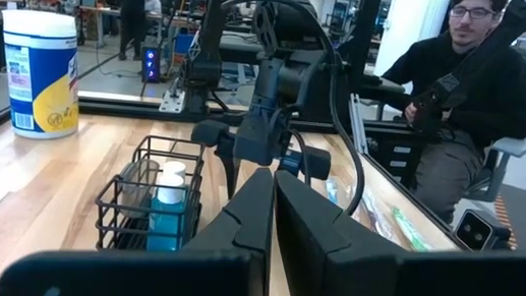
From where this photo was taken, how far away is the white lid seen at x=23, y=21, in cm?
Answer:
54.9 centimeters
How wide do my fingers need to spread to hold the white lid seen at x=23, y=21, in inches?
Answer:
1.8 inches
